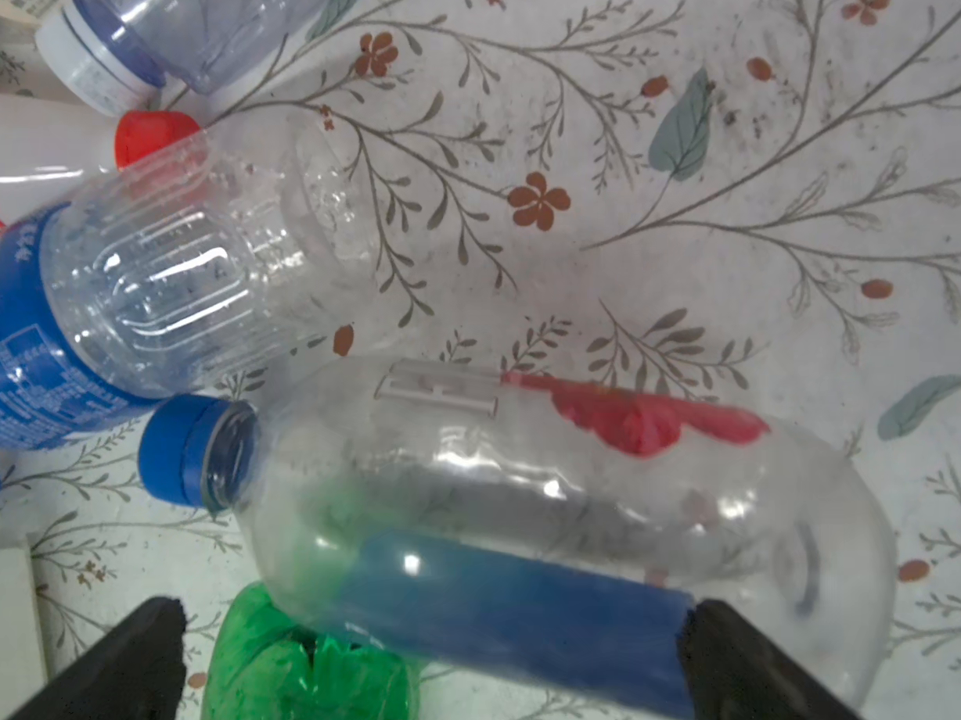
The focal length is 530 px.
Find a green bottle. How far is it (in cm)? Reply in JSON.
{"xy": [310, 703], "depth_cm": 14.2}
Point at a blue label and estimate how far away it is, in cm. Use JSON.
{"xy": [1, 371], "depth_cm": 13.8}
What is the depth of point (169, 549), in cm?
19.8
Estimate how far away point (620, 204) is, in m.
0.17
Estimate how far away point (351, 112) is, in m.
0.19
